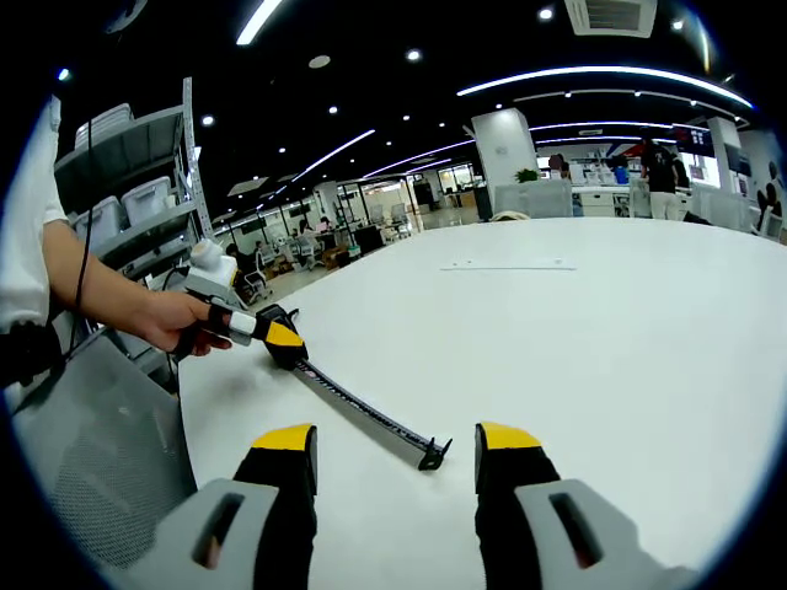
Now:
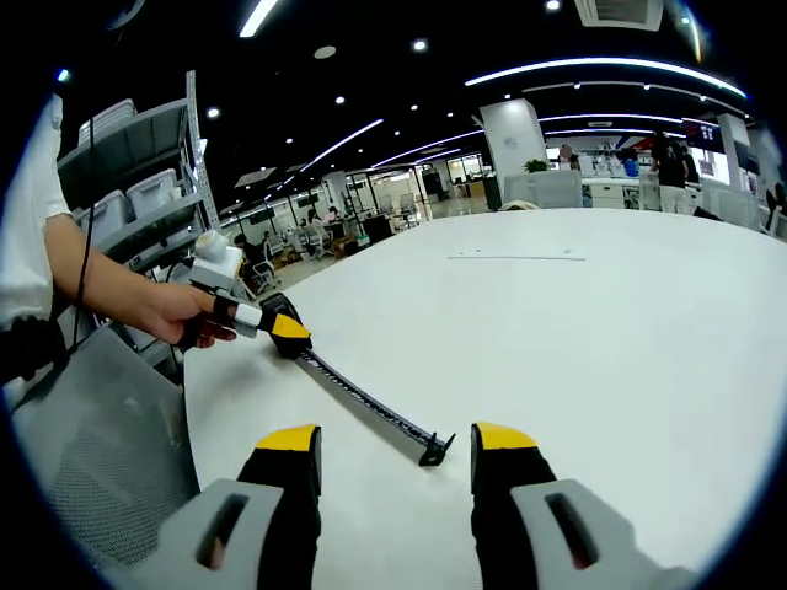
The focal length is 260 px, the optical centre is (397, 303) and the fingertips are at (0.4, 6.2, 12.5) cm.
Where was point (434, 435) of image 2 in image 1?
[432, 440]
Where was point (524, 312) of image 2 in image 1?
[518, 322]
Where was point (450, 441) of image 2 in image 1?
[447, 446]
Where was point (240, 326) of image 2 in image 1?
[234, 334]
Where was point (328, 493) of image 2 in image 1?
[325, 495]
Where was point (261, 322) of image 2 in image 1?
[255, 330]
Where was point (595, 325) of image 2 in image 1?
[589, 332]
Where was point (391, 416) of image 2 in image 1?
[389, 423]
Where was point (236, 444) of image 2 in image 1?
[234, 454]
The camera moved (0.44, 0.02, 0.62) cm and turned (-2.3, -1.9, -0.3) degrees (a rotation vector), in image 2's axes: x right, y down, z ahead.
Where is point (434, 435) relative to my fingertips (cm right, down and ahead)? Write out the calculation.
Match in image 1: (432, 440)
Lens distortion: too large to triangulate
Depth ≈ 14.8 cm
Right of the camera ≈ 2.4 cm
Down from the camera ≈ 8.3 cm
From the fingertips = (right, down, depth) − fingertips = (2.4, 8.3, 14.8) − (0.4, 6.2, 12.5) = (2.0, 2.1, 2.3) cm
Would closing now pinch that exact spot? no
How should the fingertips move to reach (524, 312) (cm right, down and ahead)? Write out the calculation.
Match in image 1: (518, 322)
Lens distortion: small
Without the rotation = (518, 322) rotated by (2.3, 1.9, 0.3) degrees = (528, 312)
Shift in x = 528 − 524 = 4 px, too small to triangulate
Depth ≈ 28.6 cm
Right of the camera ≈ 15.3 cm
Down from the camera ≈ 1.1 cm
From the fingertips = (right, down, depth) − fingertips = (15.3, 1.1, 28.6) − (0.4, 6.2, 12.5) = (14.9, -5.1, 16.1) cm
Would closing now pinch that exact spot? no
